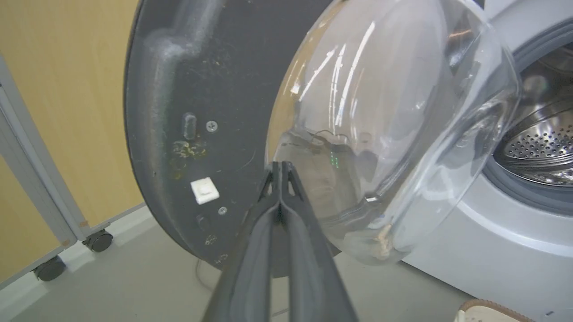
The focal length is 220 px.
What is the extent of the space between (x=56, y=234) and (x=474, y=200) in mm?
1071

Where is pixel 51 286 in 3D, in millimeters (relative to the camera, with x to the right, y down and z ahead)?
(-648, 365, 564)

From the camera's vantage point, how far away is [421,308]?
521 millimetres

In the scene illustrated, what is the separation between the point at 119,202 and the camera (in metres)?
0.69

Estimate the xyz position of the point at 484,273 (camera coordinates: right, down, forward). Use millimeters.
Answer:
(469, 274, 481)

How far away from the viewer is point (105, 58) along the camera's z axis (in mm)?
534

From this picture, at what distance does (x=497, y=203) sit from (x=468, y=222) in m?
0.07

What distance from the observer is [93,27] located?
495 millimetres

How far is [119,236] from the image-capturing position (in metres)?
0.71

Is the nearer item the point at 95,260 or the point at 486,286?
the point at 486,286

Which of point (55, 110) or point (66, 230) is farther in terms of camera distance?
point (66, 230)

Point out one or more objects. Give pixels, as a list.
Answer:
- wheeled panel (36, 188)

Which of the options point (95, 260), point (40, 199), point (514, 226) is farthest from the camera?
point (95, 260)

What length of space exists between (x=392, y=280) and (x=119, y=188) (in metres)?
0.86

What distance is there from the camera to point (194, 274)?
1.953 feet

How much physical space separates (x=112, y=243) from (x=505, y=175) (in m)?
1.06

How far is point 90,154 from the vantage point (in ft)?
1.92

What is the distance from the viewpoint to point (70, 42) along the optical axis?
0.47 meters
